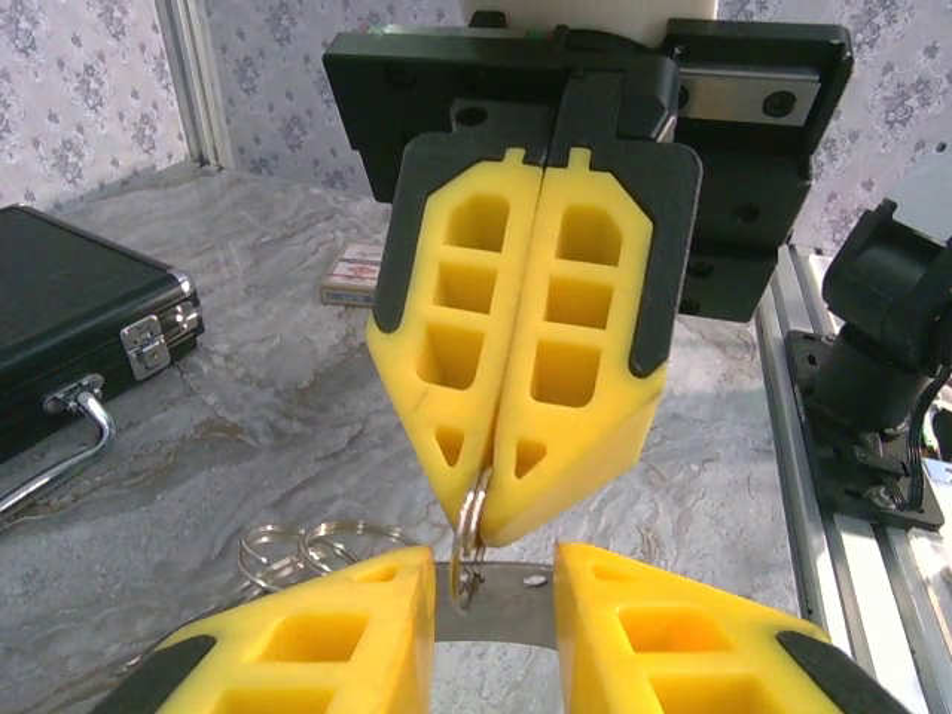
Operator: Suppose the image is mirrored across its vertical midline. Is the black case @ <91, 305> then left or right of centre? Answer in JSON.
Robot: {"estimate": "right"}
Operator: Is a left pan the correct fix for the metal handle @ <81, 397> being off-centre? Answer in JSON.
Robot: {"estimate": "yes"}
Operator: Is the gripper's right side, from the camera's view, the side facing the metal handle @ <81, 397>? Answer in JSON.
Robot: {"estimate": "no"}
Operator: In a left-to-right scan of the image, is the black case @ <91, 305> met before or after the midpoint? Answer in JSON.
Robot: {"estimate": "before"}
